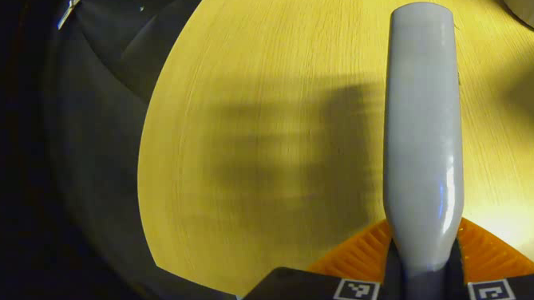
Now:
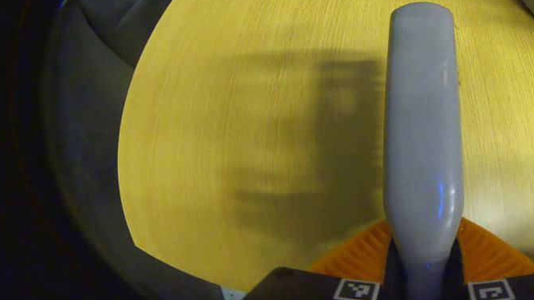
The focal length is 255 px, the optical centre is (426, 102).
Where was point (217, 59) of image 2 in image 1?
[239, 78]
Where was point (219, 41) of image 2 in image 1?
[239, 62]
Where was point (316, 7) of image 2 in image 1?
[329, 28]
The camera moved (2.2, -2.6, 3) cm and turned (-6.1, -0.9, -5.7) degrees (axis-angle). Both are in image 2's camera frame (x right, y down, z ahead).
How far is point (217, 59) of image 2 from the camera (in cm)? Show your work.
In image 1: (239, 78)
Lens distortion: too large to triangulate
Depth ≈ 22.0 cm
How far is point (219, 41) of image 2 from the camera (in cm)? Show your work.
In image 1: (239, 62)
Lens distortion: too large to triangulate
Depth ≈ 22.9 cm
